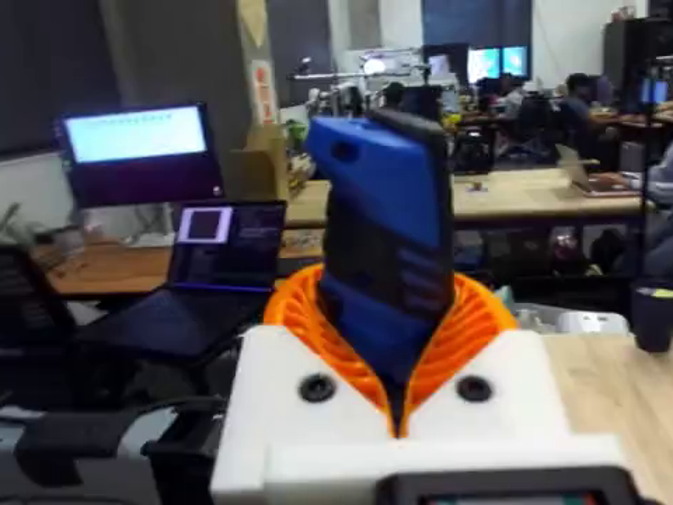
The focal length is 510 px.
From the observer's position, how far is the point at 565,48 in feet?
17.840

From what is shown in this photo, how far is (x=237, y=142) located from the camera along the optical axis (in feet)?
10.784

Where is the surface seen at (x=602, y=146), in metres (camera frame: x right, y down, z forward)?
(2.661, -1.063, 4.907)

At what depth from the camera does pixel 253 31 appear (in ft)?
10.588

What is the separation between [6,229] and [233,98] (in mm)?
1574

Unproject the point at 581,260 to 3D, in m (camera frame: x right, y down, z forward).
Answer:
(1.351, 0.043, 2.726)

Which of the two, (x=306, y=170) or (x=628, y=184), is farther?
(x=306, y=170)

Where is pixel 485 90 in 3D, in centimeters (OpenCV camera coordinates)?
(155.5, -169.0, 519.7)

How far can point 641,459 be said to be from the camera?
1.944ft

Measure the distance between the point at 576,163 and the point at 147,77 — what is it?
2.542 m

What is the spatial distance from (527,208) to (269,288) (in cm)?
141.5

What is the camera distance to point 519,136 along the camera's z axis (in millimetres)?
4790

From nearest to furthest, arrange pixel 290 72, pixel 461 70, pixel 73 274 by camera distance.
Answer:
pixel 73 274, pixel 290 72, pixel 461 70

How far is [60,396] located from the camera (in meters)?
1.632

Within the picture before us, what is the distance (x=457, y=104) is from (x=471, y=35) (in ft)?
4.639

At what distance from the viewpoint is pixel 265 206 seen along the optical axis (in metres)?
1.131

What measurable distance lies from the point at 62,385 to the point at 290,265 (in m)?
0.768

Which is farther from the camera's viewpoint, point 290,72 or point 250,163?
point 290,72

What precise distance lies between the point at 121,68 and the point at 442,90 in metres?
2.580

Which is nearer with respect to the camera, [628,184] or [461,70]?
[628,184]

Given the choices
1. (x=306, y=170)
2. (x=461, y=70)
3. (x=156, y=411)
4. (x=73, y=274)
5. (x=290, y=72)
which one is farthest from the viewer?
(x=461, y=70)

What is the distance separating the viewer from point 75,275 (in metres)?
1.742

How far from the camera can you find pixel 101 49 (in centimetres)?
312.1
